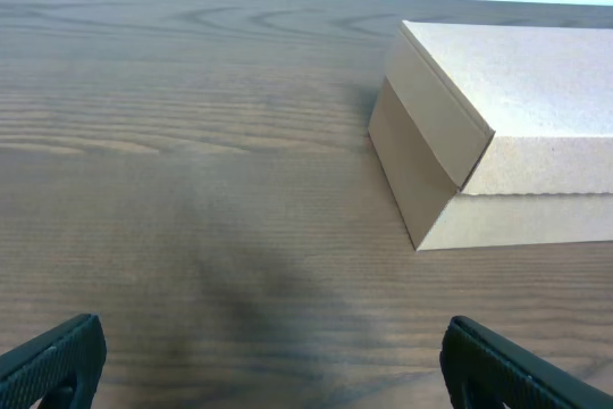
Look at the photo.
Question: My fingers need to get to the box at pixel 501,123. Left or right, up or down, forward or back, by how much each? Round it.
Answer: 11 centimetres right, 3 centimetres up and 11 centimetres forward

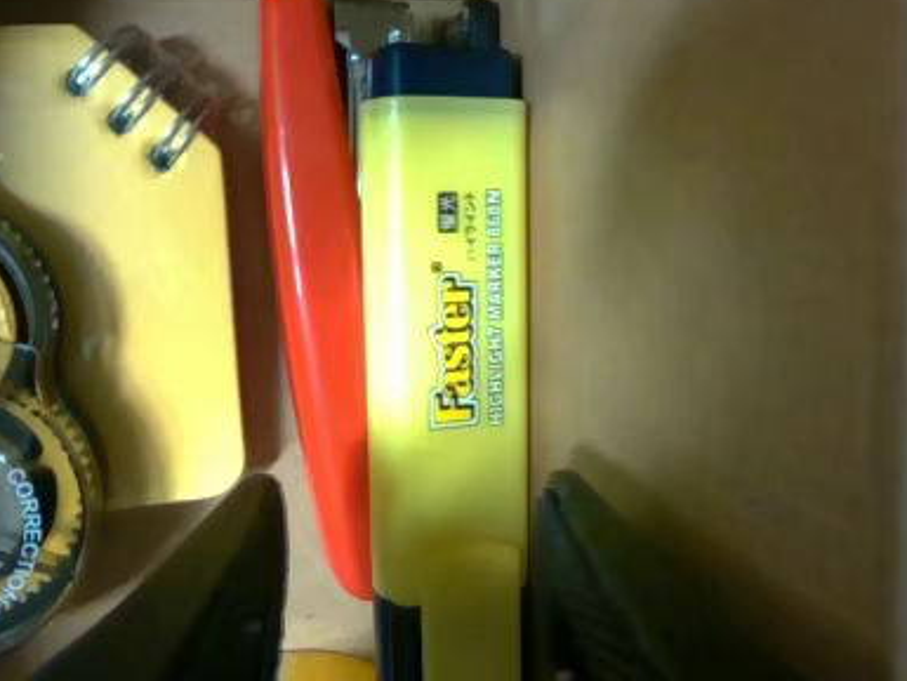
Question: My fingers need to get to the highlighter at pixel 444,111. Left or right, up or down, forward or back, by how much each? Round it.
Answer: 1 centimetre right, 4 centimetres up and 4 centimetres forward

